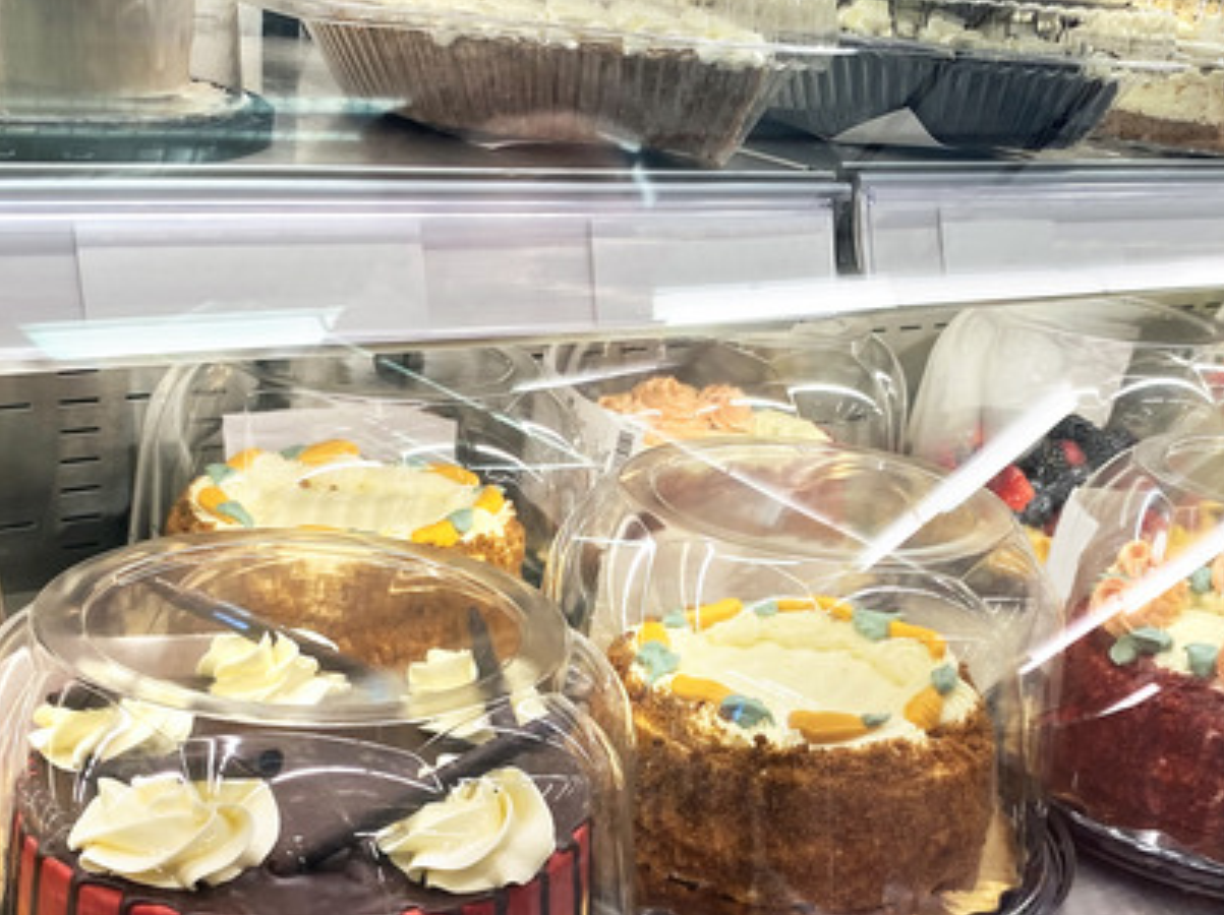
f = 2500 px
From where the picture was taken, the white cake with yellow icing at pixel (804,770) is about 1.21 m away.
